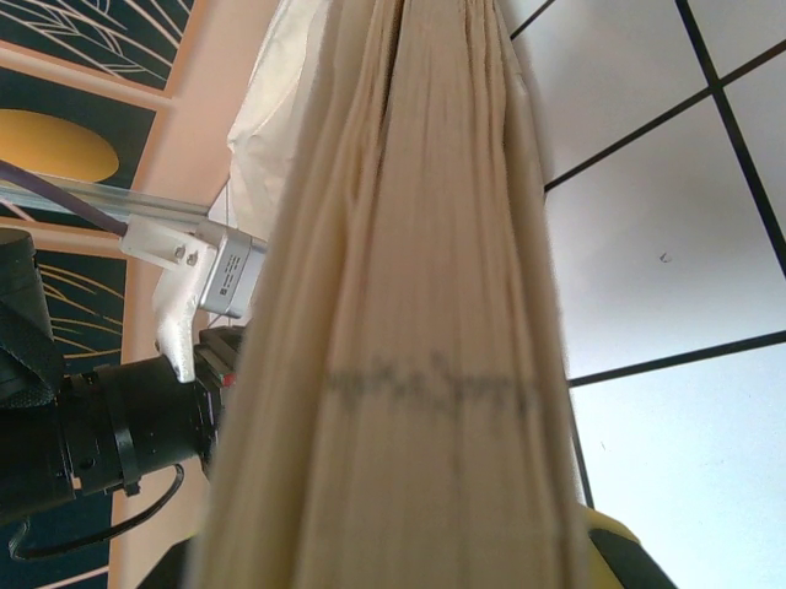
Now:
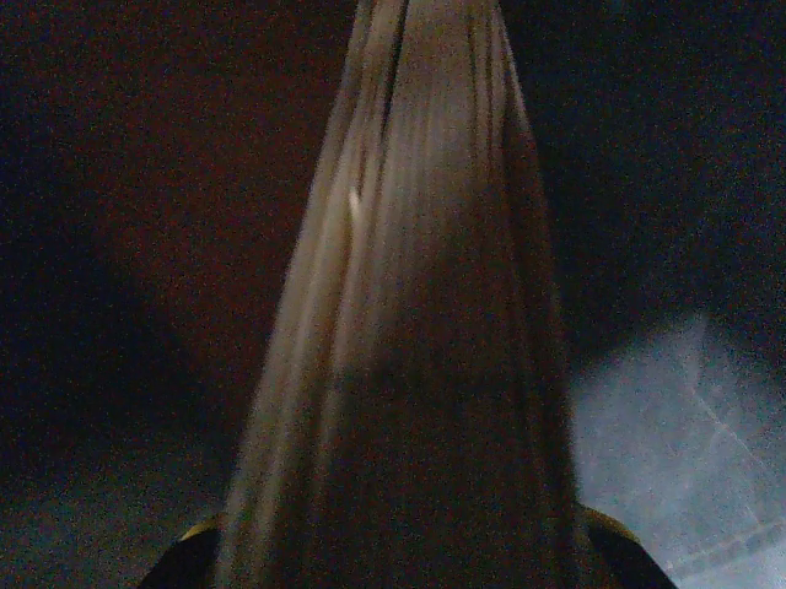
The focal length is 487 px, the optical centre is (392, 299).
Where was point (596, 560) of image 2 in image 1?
on the gripper
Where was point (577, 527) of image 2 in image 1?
on the gripper
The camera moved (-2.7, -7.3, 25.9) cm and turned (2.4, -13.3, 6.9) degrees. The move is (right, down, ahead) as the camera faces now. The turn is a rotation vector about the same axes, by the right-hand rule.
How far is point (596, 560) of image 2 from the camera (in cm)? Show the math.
Match in image 1: it moves with the camera, so can't triangulate
Depth ≈ 5.6 cm
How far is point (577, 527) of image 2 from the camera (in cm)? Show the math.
Match in image 1: it moves with the camera, so can't triangulate
Depth ≈ 6.2 cm
